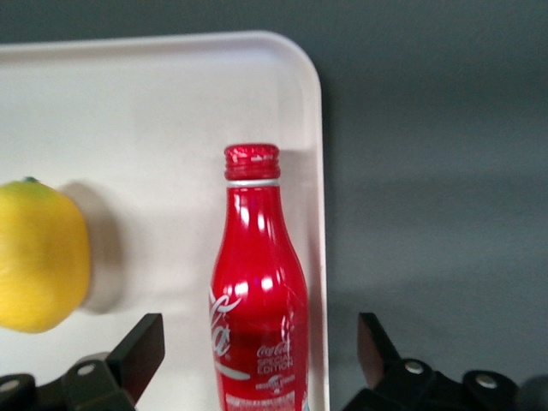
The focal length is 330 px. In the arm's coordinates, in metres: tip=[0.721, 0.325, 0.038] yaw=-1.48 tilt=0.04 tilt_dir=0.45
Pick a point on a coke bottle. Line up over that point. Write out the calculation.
Coke bottle: pixel (258, 283)
Where the gripper would land: (258, 315)
Offset right in the image ≈ 0.000 m
Offset up in the image ≈ 0.015 m
Image right, in the arm's axes = (cos(yaw), sin(yaw)) = (cos(-1.48), sin(-1.48)) = (0.091, -0.996)
Image up, in the arm's axes = (-sin(yaw), cos(yaw)) = (0.996, 0.091)
Move = offset right × image right + offset up × image up = 0.000 × (0.091, -0.996) + 0.015 × (0.996, 0.091) = (0.015, 0.001) m
Target = tip + move = (0.721, 0.325) + (0.015, 0.001) = (0.736, 0.326) m
Length of the move = √(0.015² + 0.001²) = 0.015 m
Already lined up (within 0.02 m)? 0.015 < 0.02, so yes
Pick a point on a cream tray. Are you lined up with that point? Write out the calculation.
Cream tray: pixel (155, 95)
Where the gripper would land: (258, 315)
Offset right in the image ≈ -0.062 m
Offset up in the image ≈ 0.116 m
Image right, in the arm's axes = (cos(yaw), sin(yaw)) = (cos(-1.48), sin(-1.48)) = (0.091, -0.996)
Image up, in the arm's axes = (-sin(yaw), cos(yaw)) = (0.996, 0.091)
Move = offset right × image right + offset up × image up = -0.062 × (0.091, -0.996) + 0.116 × (0.996, 0.091) = (0.110, 0.072) m
Target = tip + move = (0.721, 0.325) + (0.110, 0.072) = (0.831, 0.397) m
Length of the move = √(0.110² + 0.072²) = 0.131 m
Lined up (within 0.02 m)? 0.131 ≥ 0.02, so no
